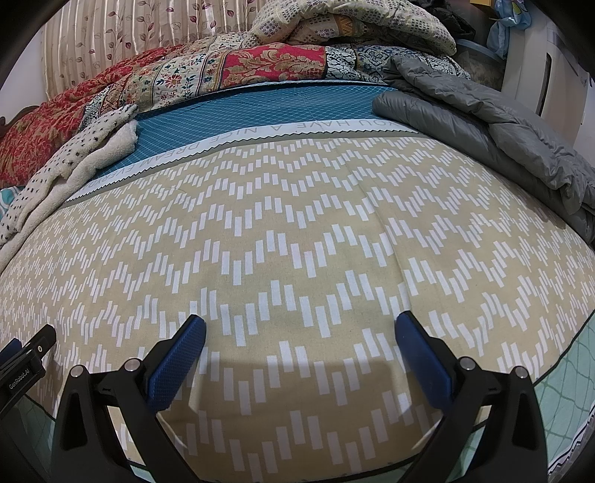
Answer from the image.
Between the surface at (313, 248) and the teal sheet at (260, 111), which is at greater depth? teal sheet at (260, 111)
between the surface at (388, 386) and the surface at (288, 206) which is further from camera surface at (288, 206)
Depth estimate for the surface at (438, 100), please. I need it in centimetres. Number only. 21.0
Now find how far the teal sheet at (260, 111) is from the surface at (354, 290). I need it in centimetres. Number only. 31.8
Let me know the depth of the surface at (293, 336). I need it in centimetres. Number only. 10.1
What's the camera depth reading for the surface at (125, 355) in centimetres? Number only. 9.4
